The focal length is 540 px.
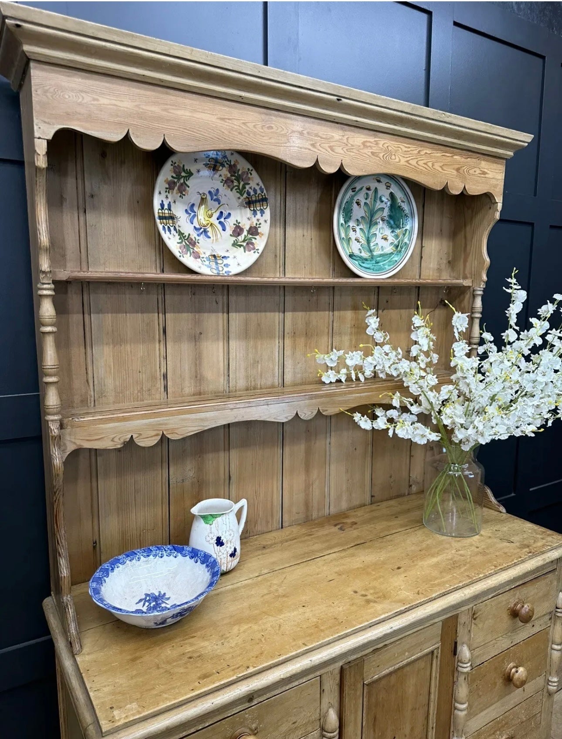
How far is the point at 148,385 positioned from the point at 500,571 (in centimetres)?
98

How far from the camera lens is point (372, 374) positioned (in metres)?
1.62

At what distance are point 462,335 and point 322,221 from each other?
1.99 feet

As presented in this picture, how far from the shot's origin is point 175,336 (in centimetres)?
132

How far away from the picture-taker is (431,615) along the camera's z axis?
1.20m

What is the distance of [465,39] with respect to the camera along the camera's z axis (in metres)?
1.79

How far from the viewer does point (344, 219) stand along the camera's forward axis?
1492 mm

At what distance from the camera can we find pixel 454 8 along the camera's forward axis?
1.73 meters

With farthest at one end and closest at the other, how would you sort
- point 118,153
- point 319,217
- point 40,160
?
point 319,217
point 118,153
point 40,160

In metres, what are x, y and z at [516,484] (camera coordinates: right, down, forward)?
(0.97, 0.48, 2.23)

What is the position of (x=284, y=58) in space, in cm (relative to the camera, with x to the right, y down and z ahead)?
(1, -82, 143)

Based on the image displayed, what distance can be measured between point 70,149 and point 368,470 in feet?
3.92

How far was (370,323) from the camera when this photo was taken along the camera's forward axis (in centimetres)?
143

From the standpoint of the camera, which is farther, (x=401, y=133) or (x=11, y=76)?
(x=401, y=133)

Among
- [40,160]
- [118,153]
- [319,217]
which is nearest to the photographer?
[40,160]

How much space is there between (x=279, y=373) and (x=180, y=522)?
467 mm

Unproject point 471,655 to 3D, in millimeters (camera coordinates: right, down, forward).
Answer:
(462, 696, 1317)

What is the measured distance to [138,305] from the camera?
1.26 m

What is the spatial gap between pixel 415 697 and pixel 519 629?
37 cm

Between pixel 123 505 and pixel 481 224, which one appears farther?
pixel 481 224

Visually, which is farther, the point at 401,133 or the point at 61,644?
the point at 401,133

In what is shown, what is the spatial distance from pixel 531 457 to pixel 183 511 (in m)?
1.56

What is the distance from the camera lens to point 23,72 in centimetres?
101
